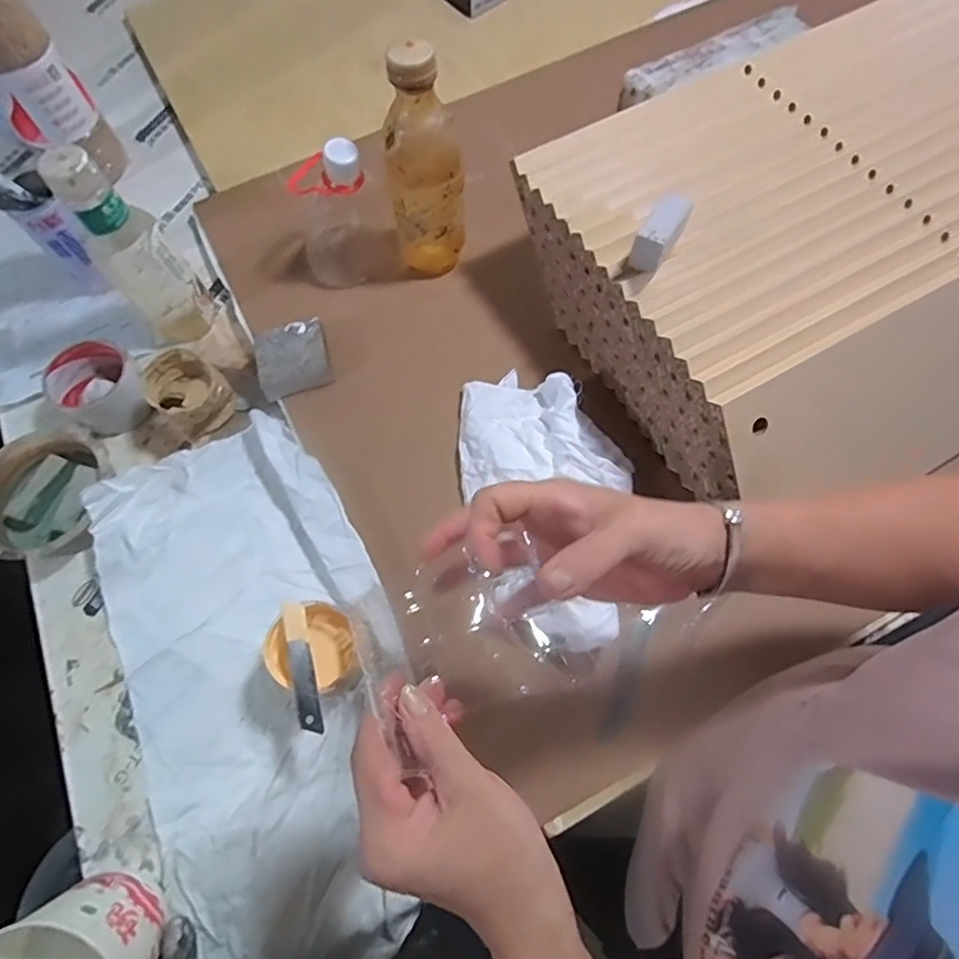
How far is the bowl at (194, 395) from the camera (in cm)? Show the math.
Endpoints: (153, 356), (221, 426)
Real size ≈ 9.5 cm
Size in the image = √((221 − 153)² + (426 − 356)²) = 98 px
Focal length ≈ 580 px
Distance from the camera = focal length × real size ÷ size in the image = 580 × 9.5 ÷ 98 = 56.2 cm
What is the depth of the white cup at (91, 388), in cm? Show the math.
Endpoints: (63, 351), (138, 426)
Real size ≈ 10.5 cm
Size in the image = √((138 − 63)² + (426 − 351)²) = 106 px
Distance from the camera = focal length × real size ÷ size in the image = 580 × 10.5 ÷ 106 = 57.5 cm
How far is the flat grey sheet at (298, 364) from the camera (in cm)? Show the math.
Endpoints: (256, 370), (327, 347)
Real size ≈ 7.4 cm
Size in the image = √((327 − 256)² + (370 − 347)²) = 75 px
Distance from the camera = focal length × real size ÷ size in the image = 580 × 7.4 ÷ 75 = 57.2 cm
